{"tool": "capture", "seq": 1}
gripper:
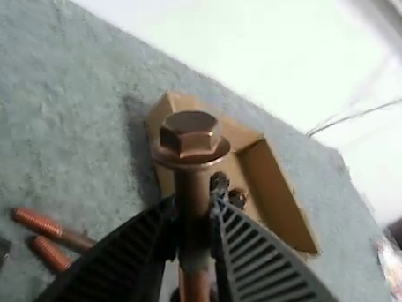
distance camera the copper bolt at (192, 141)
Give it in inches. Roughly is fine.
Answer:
4 in.
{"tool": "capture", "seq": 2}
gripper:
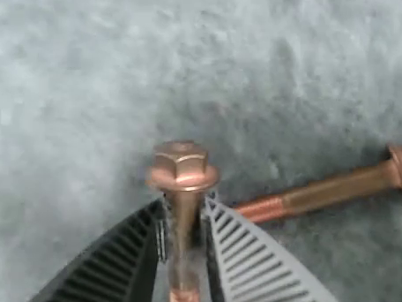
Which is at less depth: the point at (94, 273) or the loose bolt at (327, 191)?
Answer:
The point at (94, 273).
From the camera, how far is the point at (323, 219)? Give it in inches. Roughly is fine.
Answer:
6 in.
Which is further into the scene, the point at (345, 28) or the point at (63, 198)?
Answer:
The point at (63, 198).
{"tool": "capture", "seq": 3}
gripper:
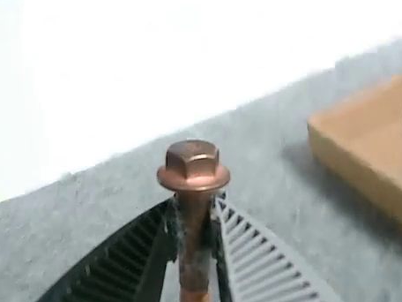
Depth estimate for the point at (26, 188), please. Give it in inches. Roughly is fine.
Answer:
18 in.
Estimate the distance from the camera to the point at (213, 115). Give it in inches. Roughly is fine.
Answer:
20 in.
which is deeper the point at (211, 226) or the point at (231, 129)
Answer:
The point at (231, 129).
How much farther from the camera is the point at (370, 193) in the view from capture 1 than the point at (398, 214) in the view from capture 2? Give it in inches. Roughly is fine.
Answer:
33 in.
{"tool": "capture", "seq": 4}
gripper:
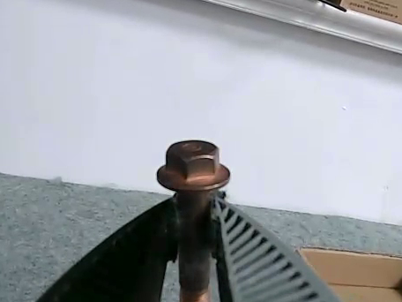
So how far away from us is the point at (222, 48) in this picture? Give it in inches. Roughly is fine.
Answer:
18 in.
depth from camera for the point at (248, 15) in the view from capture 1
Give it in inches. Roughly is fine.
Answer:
20 in.
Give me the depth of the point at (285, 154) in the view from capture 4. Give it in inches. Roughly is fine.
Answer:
21 in.
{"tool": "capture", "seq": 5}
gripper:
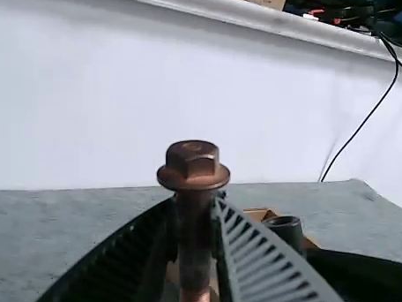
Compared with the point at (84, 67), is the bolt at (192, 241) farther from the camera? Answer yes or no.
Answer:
No.
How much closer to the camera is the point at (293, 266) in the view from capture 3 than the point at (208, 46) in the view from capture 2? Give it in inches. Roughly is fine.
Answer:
2 in.
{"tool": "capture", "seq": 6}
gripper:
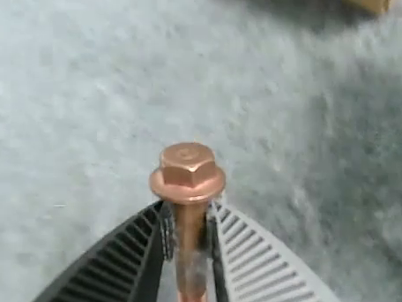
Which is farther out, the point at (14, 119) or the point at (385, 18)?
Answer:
The point at (14, 119).
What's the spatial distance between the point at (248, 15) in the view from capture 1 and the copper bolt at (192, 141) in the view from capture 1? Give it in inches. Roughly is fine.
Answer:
18 in.
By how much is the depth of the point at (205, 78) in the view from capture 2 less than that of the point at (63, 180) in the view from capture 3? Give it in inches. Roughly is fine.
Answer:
12 in.
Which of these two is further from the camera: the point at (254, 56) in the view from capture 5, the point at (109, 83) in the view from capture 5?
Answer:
The point at (254, 56) in the view from capture 5.
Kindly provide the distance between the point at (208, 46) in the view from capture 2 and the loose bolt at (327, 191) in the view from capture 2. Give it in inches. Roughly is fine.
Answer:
3 in.
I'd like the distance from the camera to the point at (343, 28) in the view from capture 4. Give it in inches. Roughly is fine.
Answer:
17 in.
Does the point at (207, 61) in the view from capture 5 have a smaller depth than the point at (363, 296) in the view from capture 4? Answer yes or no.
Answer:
No.
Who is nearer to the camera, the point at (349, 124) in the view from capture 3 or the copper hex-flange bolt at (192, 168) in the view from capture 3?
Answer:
The copper hex-flange bolt at (192, 168) in the view from capture 3.
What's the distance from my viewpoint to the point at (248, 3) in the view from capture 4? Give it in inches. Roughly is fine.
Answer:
16 in.
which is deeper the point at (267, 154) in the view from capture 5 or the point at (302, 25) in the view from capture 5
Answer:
The point at (267, 154) in the view from capture 5.
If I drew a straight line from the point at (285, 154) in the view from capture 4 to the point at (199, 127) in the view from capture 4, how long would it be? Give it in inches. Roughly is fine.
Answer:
5 in.
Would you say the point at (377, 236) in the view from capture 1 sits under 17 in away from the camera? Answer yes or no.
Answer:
No.
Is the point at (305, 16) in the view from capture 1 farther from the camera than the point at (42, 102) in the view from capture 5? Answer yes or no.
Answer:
Yes.
